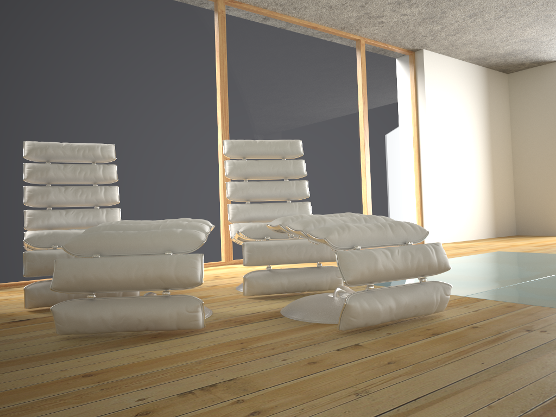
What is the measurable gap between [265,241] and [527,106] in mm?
6091

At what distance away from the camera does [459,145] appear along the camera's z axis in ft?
21.1

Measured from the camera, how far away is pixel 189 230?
6.48ft

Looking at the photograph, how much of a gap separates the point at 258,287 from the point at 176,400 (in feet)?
4.45

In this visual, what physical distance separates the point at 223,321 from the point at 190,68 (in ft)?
9.10

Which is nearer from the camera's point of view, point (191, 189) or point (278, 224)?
point (278, 224)

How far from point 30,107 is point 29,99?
2.1 inches

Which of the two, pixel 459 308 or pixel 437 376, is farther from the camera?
pixel 459 308

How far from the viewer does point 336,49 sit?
5.31 metres

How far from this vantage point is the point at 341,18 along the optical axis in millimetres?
4995

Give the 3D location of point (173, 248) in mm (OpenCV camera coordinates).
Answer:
(-417, 217, 1919)

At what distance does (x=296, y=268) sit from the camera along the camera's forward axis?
261 centimetres

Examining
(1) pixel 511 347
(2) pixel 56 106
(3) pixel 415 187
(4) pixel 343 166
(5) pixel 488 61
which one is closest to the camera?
(1) pixel 511 347

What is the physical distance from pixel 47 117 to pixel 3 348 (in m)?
2.20

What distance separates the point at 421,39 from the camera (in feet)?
18.8

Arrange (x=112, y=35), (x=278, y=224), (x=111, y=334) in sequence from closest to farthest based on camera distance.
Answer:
(x=111, y=334) → (x=278, y=224) → (x=112, y=35)

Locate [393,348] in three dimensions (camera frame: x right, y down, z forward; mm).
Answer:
(372, 496, 1546)

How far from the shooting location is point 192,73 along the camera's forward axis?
421 cm

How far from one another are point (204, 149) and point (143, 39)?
1025 mm

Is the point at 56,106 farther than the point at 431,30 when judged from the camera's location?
No

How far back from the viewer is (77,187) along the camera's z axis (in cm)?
311

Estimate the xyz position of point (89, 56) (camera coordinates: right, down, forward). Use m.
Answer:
(-1.44, -1.05, 3.68)

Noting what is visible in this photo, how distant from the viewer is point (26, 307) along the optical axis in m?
2.39
